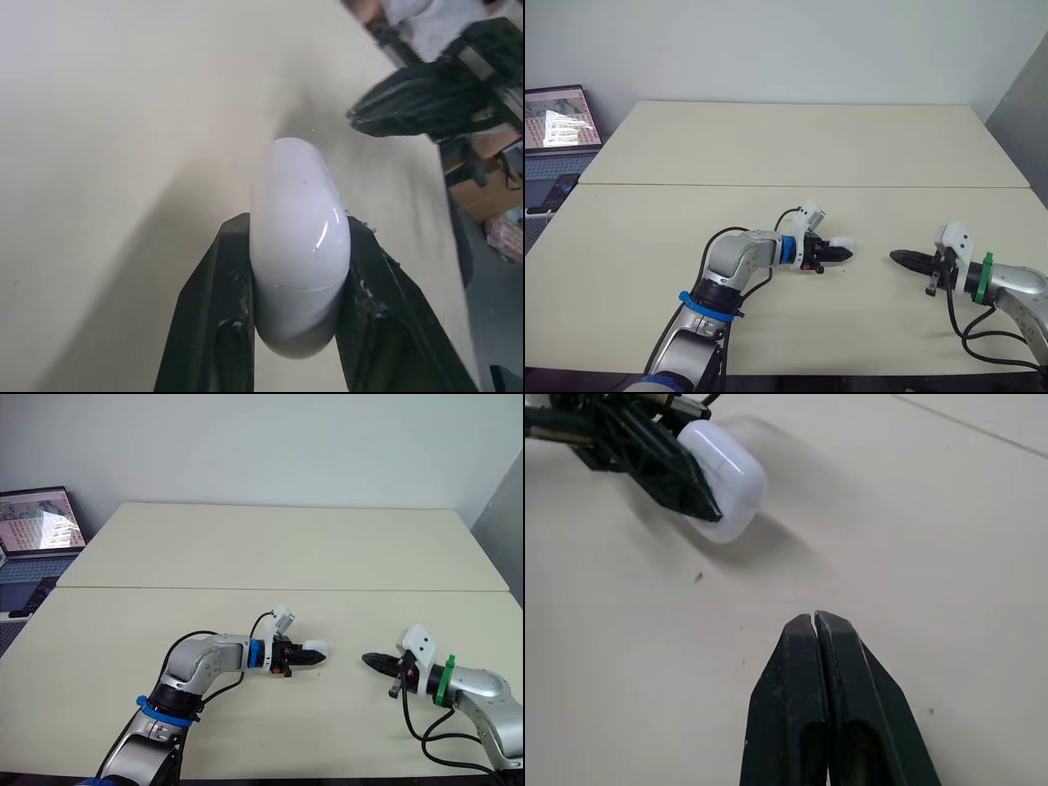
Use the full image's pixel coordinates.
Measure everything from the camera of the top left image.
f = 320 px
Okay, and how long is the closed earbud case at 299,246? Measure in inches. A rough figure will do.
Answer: Looks like 2 inches.
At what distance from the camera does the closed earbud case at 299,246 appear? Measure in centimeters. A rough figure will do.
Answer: Around 6 centimeters.
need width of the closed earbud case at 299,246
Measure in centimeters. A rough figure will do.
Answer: roughly 2 centimeters
